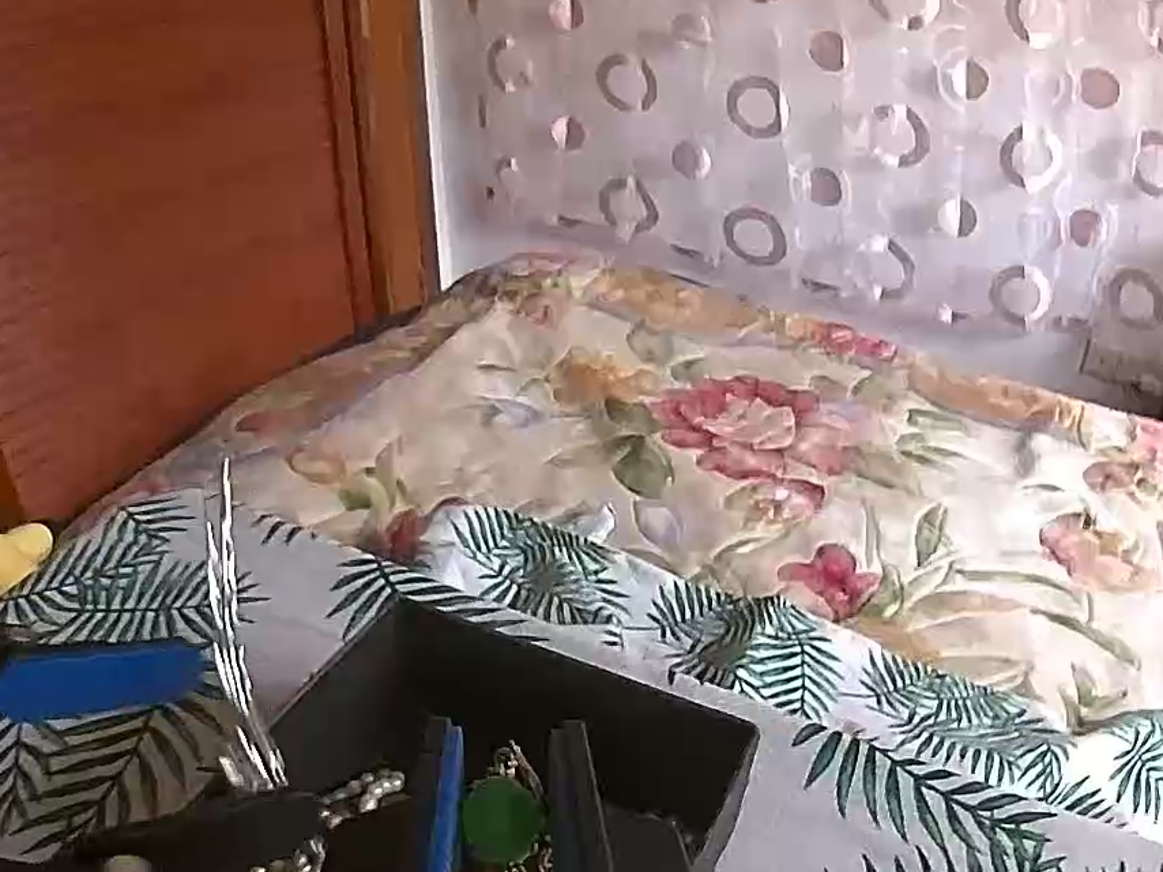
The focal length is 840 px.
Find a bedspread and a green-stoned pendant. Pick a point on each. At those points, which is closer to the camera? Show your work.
Bedspread: at (1072, 553), depth ≈ 79.4 cm
Green-stoned pendant: at (505, 818), depth ≈ 11.8 cm
Depths: 11.8 < 79.4
Answer: green-stoned pendant
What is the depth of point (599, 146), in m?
1.957
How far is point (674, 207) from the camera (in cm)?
195.5
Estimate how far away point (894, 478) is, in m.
0.927
